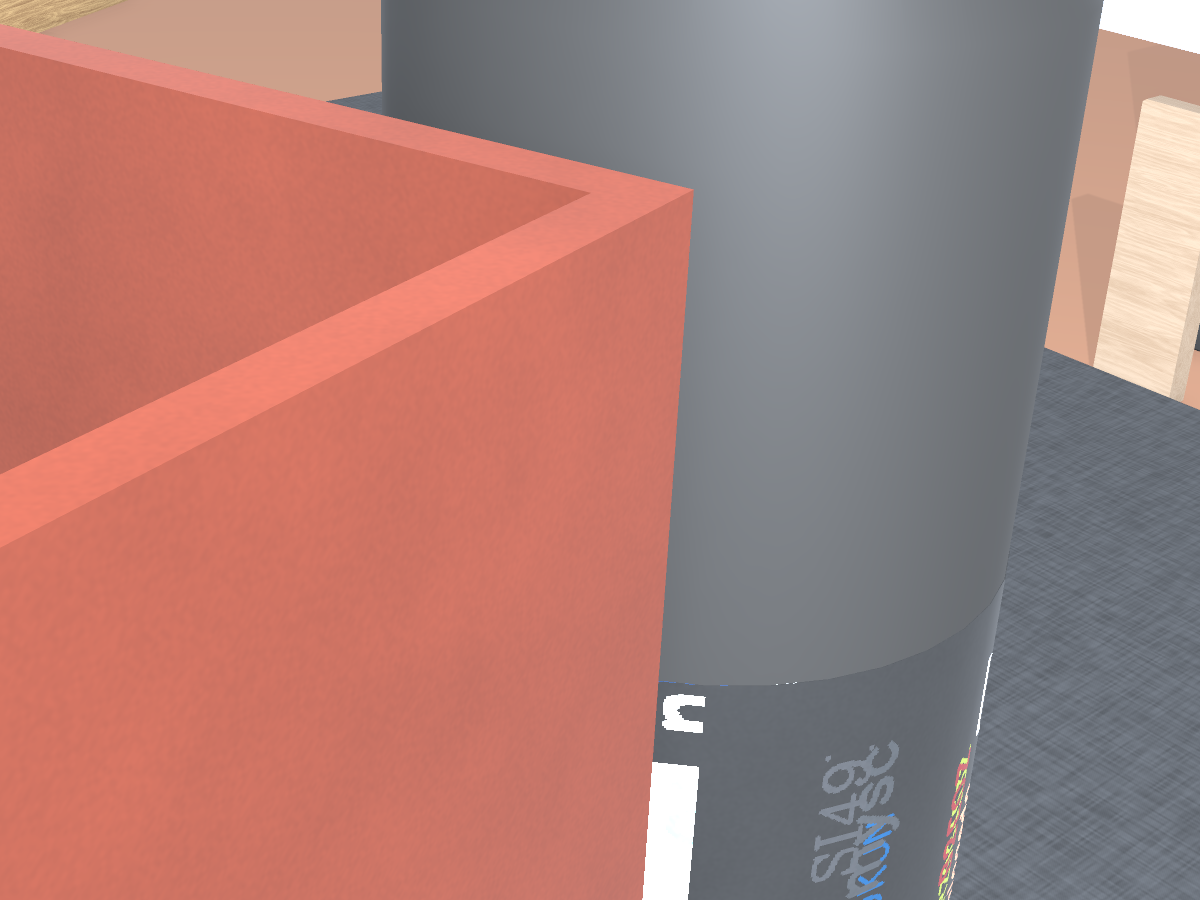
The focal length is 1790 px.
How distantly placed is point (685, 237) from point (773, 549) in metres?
0.044

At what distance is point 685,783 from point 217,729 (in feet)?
0.319

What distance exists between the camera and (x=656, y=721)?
0.720 ft

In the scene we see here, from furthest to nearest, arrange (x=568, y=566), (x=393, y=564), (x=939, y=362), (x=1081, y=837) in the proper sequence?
(x=1081, y=837) → (x=939, y=362) → (x=568, y=566) → (x=393, y=564)

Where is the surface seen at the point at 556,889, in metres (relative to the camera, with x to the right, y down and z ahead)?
(-0.005, 0.049, 0.199)

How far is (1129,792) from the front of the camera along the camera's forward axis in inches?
17.99

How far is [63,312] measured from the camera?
228mm

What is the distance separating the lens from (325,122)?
195mm

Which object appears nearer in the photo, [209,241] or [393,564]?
[393,564]

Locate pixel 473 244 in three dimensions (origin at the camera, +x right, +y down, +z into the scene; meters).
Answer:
(-0.013, -0.022, 0.188)

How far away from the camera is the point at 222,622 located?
134mm

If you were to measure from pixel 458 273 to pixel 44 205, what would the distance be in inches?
3.46

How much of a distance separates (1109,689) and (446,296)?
1.272 feet

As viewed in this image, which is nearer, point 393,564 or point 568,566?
point 393,564

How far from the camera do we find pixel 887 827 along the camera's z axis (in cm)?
23.7

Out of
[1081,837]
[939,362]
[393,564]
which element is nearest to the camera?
[393,564]

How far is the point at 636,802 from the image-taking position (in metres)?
0.212

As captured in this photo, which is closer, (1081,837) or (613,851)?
(613,851)

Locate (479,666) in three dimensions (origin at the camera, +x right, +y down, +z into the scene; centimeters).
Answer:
(-1.1, 2.0, 16.9)

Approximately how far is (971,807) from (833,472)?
0.875 ft

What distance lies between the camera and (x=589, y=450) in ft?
0.579

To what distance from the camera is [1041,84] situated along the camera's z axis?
0.645 ft

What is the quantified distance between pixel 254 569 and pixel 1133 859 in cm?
34.8
